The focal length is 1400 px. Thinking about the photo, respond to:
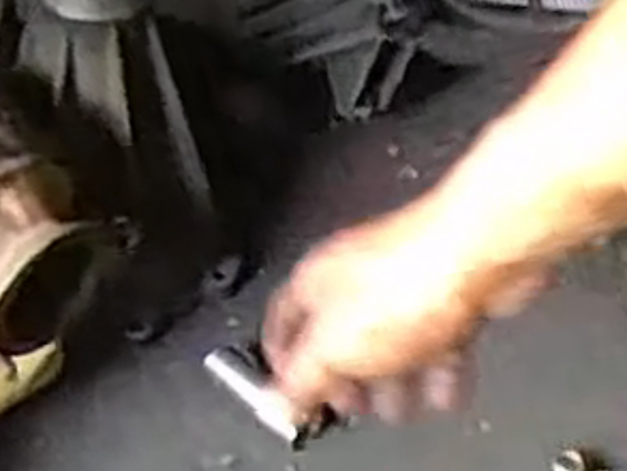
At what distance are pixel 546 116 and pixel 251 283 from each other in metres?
0.496

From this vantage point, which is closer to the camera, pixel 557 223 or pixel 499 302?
pixel 557 223

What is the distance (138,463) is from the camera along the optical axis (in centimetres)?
85.3

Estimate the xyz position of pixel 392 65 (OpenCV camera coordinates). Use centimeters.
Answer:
(5.6, -11.9, 98.1)

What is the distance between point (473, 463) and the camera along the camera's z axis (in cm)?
90.0

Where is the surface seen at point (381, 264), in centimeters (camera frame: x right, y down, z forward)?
(2.4, 1.0, 49.6)

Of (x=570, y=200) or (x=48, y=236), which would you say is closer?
(x=570, y=200)

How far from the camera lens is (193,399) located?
882mm

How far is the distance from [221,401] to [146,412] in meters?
0.047

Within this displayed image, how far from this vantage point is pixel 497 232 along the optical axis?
1.546 feet

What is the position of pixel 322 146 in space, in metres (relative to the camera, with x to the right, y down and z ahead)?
(0.007, -0.068, 1.068)

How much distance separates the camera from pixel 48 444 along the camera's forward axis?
84.1cm

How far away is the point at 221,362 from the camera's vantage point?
2.872 ft

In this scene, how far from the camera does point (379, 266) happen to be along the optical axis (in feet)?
1.630

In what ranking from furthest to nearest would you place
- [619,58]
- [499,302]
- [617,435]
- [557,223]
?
[617,435], [499,302], [557,223], [619,58]

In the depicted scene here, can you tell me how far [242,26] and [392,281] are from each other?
0.519 meters

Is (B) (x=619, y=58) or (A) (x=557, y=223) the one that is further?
(A) (x=557, y=223)

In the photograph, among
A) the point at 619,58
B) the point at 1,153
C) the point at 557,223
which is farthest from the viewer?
the point at 1,153

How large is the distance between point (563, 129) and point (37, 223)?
14.88 inches

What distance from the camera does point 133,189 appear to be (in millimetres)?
939

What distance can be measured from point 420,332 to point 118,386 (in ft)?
1.312

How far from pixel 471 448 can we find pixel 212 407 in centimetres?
16.8

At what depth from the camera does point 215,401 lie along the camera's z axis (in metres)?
0.883
